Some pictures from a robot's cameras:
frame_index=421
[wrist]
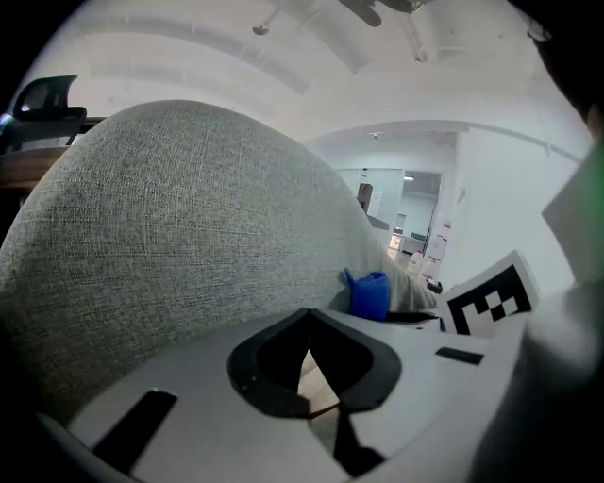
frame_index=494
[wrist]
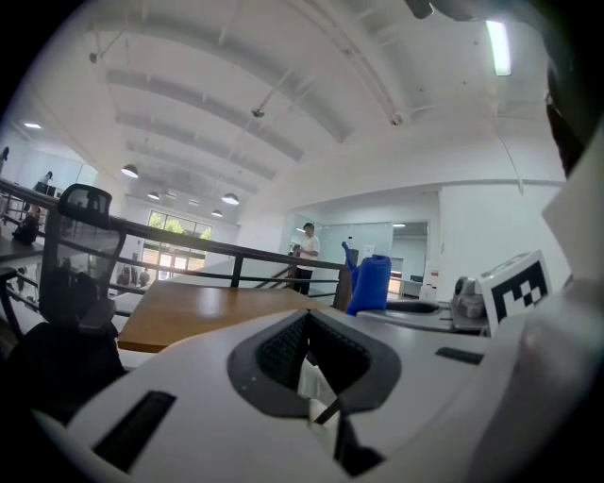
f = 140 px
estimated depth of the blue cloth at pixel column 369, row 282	0.14 metres
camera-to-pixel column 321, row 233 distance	5.04 metres
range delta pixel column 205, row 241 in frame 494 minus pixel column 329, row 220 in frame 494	-3.98 metres
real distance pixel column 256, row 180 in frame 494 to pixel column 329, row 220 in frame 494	2.97 metres
